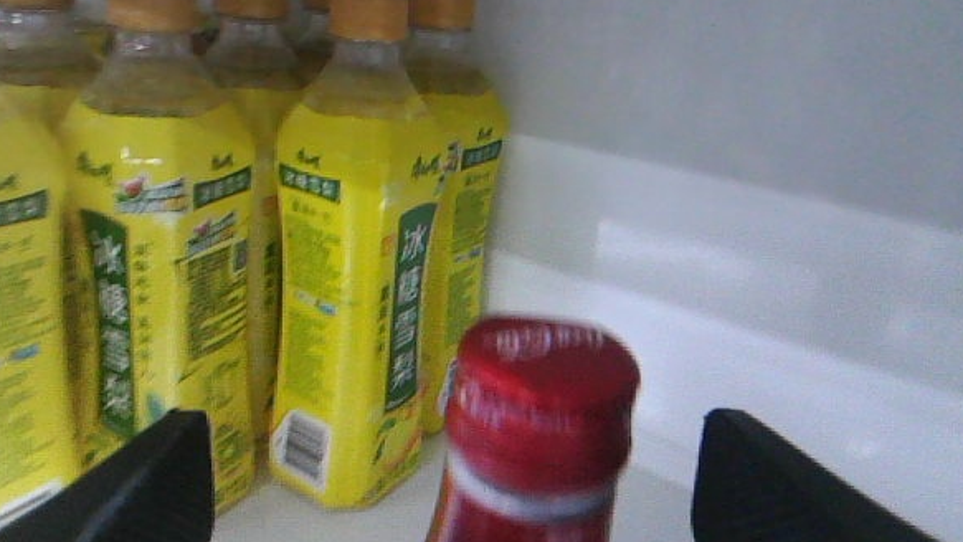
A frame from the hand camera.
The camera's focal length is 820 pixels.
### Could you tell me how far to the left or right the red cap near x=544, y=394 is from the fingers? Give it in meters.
Right 0.012m

